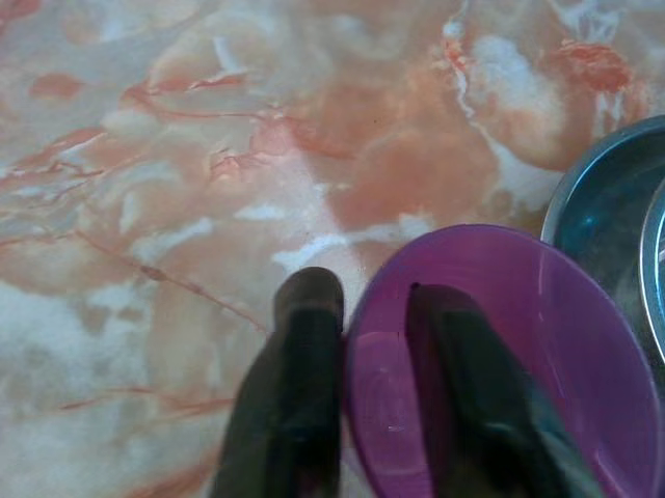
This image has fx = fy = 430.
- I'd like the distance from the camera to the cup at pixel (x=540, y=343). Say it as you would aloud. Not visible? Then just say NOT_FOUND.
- twelve centimetres
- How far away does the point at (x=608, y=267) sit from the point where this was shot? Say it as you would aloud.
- eighteen centimetres
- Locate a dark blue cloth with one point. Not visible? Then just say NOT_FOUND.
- NOT_FOUND
